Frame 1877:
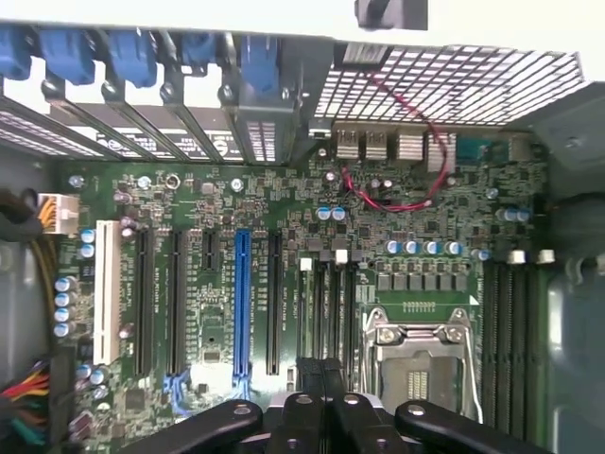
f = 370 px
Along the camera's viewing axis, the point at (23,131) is 6.8 inches out.
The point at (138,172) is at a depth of 9.4 inches.
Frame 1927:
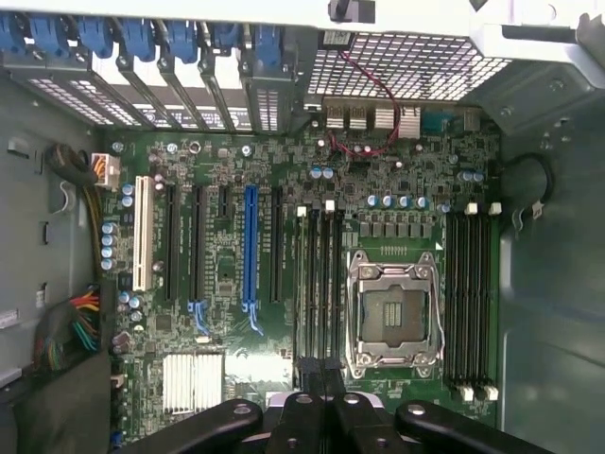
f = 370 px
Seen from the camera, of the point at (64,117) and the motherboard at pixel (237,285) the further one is the motherboard at pixel (237,285).
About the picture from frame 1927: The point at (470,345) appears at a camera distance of 12.2 inches.
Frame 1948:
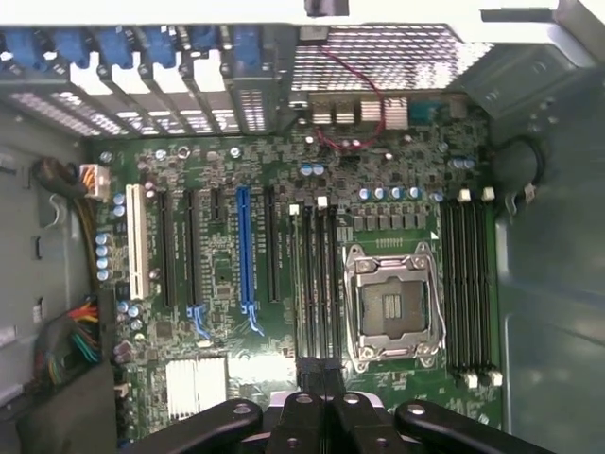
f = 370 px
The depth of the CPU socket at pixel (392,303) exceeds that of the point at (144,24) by 6.2 inches.
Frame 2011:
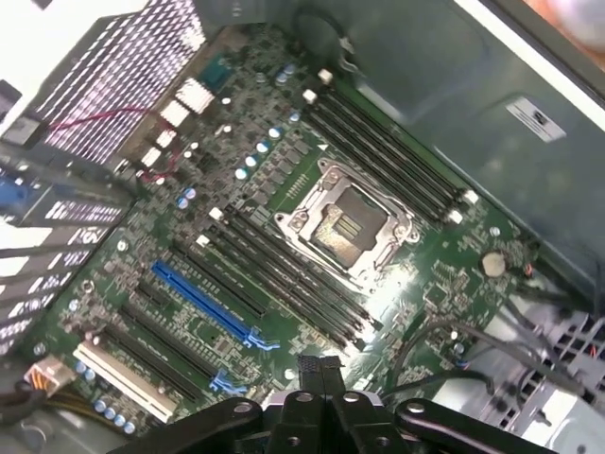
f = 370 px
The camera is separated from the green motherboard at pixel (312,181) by 11.9 inches.
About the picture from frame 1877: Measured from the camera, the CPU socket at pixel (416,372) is 9.7 inches away.
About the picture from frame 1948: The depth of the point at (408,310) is 12.1 inches.
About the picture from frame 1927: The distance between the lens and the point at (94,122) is 10.8 inches.
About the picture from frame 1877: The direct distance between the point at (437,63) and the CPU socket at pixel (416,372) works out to 7.6 inches.
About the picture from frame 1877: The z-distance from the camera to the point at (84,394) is 9.3 inches.
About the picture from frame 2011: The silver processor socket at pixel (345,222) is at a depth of 11.9 inches.
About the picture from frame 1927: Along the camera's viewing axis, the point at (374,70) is 9.0 inches out.
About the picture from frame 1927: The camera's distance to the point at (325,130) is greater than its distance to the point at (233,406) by 8.3 inches.
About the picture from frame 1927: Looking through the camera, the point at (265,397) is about 11.8 inches away.
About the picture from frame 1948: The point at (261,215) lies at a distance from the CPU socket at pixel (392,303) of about 5.1 inches.
